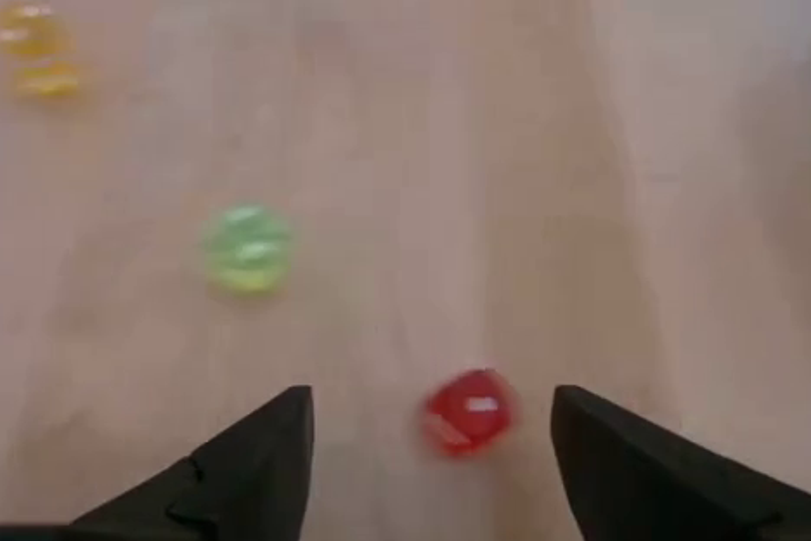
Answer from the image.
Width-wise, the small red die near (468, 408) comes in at 1.9 centimeters.
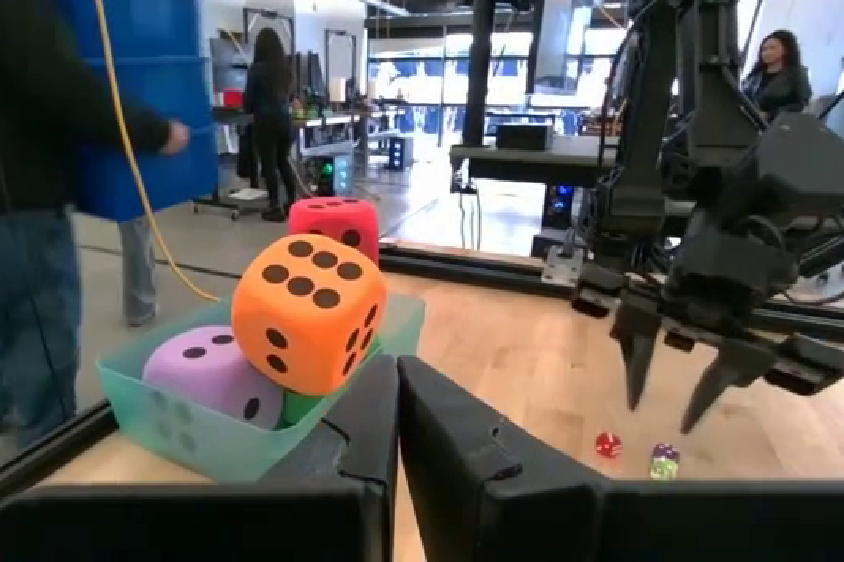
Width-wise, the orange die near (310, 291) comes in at 9.2 centimeters.
